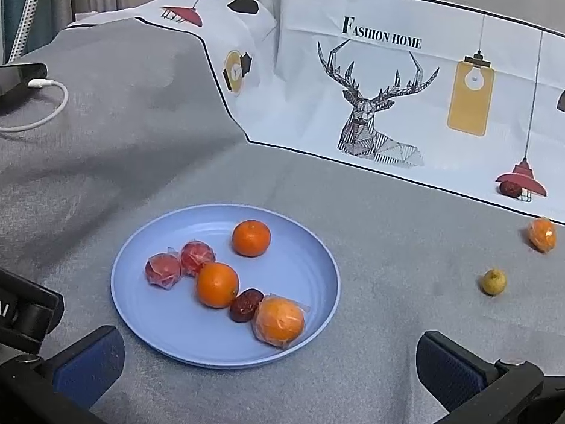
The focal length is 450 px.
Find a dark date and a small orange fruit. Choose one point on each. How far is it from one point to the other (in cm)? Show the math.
Dark date: pixel (246, 303), depth ≈ 37.0 cm
Small orange fruit: pixel (216, 286), depth ≈ 36.8 cm
Offset across the image ≈ 2.8 cm
Depth offset = 37.0 - 36.8 = 0.2 cm
Straight-line distance = √(offset across the image² + depth offset²) = √(2.8² + 0.2²) = 2.8 cm
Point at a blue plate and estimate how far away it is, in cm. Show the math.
Pixel: (299, 270)
Opposite edges: (111, 286), (340, 286)
Size in the image = 340 - 111 = 229 px
True size ≈ 19.8 cm
Depth = focal length · true size / size in the image = 450 · 19.8 / 229 = 38.9 cm
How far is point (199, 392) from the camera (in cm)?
31.8
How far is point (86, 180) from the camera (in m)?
0.389
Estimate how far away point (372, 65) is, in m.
0.663
